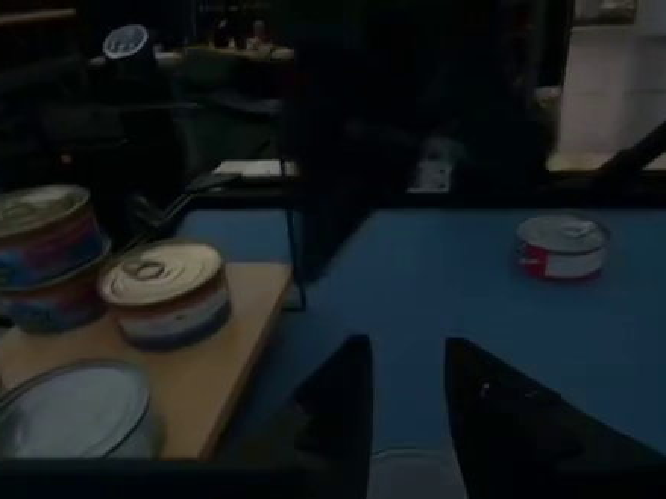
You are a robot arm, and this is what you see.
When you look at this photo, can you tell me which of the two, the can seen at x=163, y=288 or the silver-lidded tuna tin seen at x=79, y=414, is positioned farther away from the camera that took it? the can
